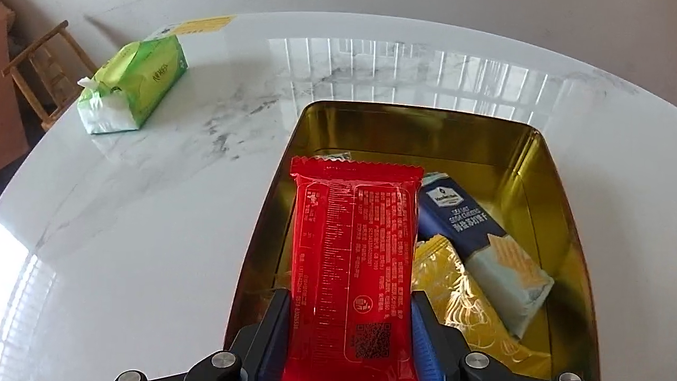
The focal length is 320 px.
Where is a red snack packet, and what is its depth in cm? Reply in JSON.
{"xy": [348, 362], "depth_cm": 10.1}
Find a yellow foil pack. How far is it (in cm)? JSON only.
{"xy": [459, 304], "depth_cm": 14.0}
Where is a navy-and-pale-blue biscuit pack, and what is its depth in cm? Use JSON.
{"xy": [506, 274], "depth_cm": 15.9}
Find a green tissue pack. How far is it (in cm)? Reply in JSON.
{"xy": [123, 93], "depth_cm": 26.8}
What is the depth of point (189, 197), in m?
0.24
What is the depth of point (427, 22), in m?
0.44
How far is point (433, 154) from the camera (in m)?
0.24
